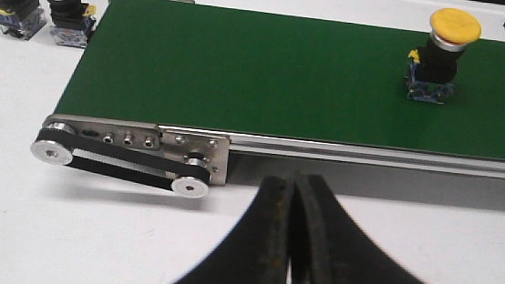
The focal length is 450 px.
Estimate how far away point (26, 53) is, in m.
0.450
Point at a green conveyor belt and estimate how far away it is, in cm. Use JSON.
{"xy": [165, 63], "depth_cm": 37.0}
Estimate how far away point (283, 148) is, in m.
0.337
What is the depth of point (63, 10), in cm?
43.0
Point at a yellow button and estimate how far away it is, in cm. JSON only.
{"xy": [454, 26], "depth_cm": 33.3}
